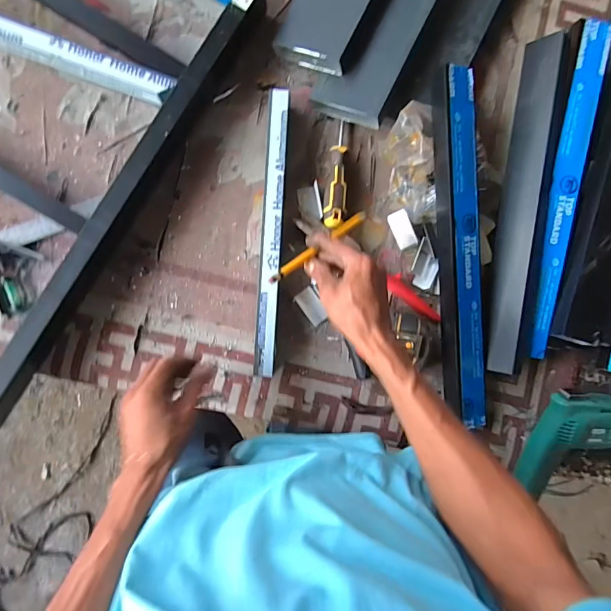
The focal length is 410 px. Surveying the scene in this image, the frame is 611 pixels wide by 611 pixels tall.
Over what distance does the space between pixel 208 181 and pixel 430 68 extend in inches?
12.84

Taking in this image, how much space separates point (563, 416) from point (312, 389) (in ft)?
1.027

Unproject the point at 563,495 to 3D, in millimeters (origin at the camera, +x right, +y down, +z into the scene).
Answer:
(828, 611, 1322)

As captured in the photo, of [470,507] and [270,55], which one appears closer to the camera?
[470,507]

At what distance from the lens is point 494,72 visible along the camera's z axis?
587mm

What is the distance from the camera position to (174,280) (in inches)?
21.31

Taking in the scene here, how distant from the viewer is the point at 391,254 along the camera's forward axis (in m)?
0.567

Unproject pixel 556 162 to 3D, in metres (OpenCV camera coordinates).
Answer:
(0.331, -0.189, 0.543)

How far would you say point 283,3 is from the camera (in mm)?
559

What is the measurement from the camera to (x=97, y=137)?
53.9 cm

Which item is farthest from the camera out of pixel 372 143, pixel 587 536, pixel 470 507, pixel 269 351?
pixel 587 536

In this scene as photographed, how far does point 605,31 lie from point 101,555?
2.756 ft

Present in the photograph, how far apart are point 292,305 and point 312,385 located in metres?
0.111

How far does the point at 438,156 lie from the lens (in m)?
0.525

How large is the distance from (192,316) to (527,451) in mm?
475

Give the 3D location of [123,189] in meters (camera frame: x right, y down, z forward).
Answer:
(-0.215, -0.137, 0.486)

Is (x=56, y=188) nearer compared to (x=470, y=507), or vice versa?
(x=470, y=507)

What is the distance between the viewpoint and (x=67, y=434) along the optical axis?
4.031 feet

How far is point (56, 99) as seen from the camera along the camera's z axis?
0.534m

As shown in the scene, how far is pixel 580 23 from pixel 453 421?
56.2 centimetres

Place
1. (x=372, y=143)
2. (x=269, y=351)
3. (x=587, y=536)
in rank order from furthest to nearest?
1. (x=587, y=536)
2. (x=372, y=143)
3. (x=269, y=351)

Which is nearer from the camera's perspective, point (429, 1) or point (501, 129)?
point (429, 1)

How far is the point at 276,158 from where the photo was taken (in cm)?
52.0
